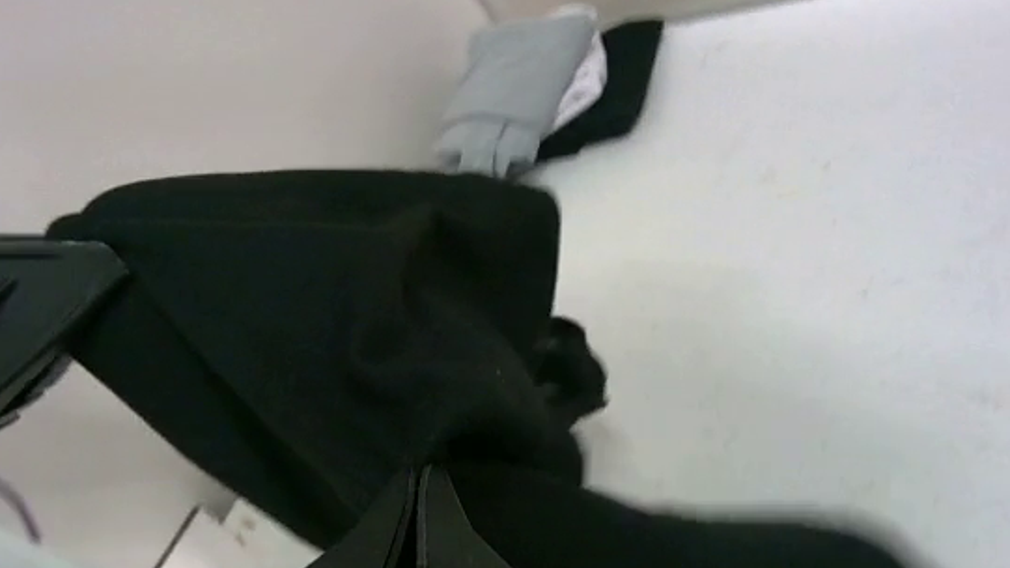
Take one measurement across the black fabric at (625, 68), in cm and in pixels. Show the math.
True size ≈ 16.3 cm
Edge pixels: (577, 151), (654, 19)
Apparent size = √((654 - 577)² + (151 - 19)²) = 153 px
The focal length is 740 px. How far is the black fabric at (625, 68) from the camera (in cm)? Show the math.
Distance = focal length × true size / apparent size = 740 × 16.3 / 153 = 78.8 cm
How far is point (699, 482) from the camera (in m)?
0.478
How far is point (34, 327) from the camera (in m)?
0.228
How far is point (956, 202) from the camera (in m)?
0.468
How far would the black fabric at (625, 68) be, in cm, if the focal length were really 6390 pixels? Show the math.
Distance = focal length × true size / apparent size = 6390 × 16.3 / 153 = 680.8 cm
